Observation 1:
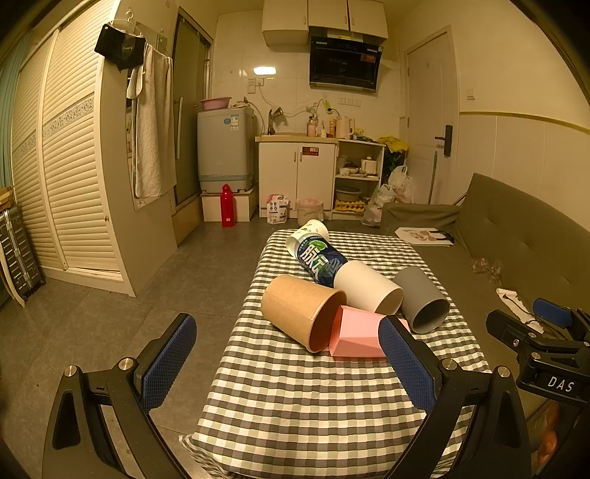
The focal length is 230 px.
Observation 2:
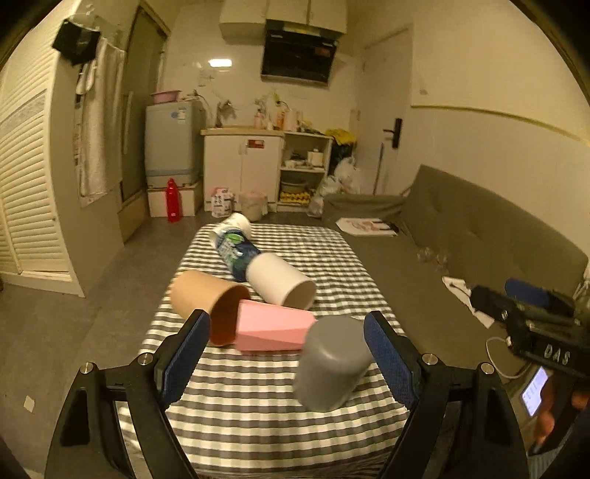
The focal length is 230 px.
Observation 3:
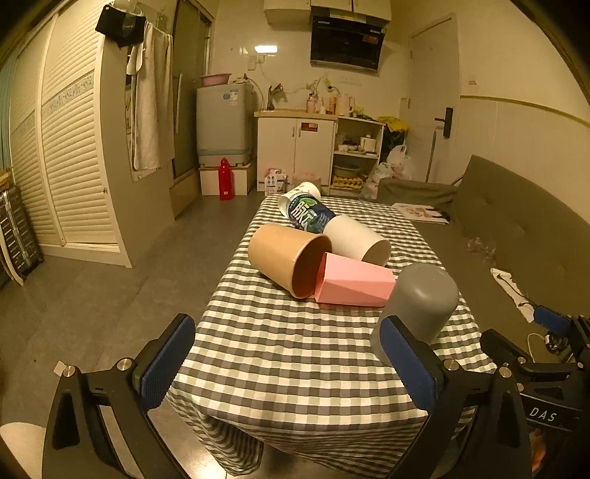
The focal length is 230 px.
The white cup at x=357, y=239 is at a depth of 12.5 in.
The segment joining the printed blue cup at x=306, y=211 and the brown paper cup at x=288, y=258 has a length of 6.6 in.
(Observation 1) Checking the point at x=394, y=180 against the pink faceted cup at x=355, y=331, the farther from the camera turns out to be the point at x=394, y=180.
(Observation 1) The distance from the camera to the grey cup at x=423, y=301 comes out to 11.0 in.
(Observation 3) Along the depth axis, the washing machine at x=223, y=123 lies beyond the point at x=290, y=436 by 61.3 in.
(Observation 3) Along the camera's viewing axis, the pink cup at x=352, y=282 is 10.1 in out.
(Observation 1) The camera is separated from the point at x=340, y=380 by 9.3 in.
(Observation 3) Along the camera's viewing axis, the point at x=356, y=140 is 81.0 in out.
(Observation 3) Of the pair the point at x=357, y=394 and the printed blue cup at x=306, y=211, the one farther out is the printed blue cup at x=306, y=211.
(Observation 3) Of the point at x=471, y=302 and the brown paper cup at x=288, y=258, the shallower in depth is the brown paper cup at x=288, y=258.
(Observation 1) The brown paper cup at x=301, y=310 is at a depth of 10.0 in.
